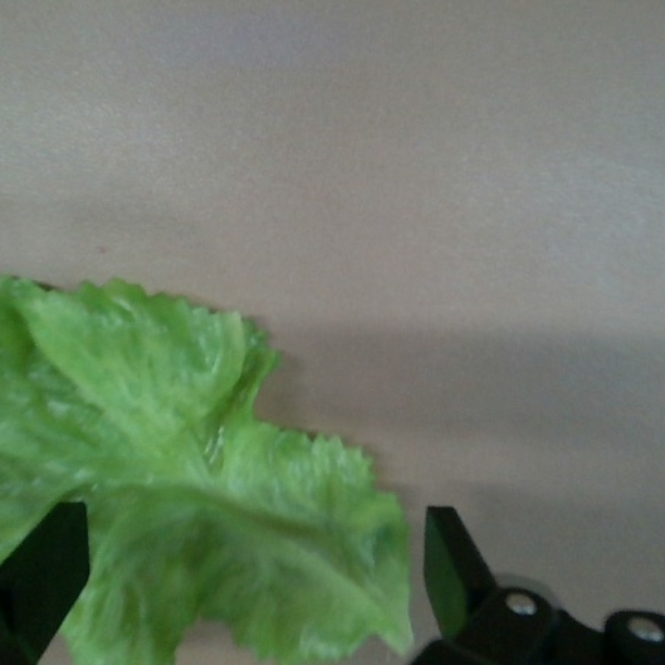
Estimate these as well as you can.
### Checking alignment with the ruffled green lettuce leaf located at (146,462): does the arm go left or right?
left

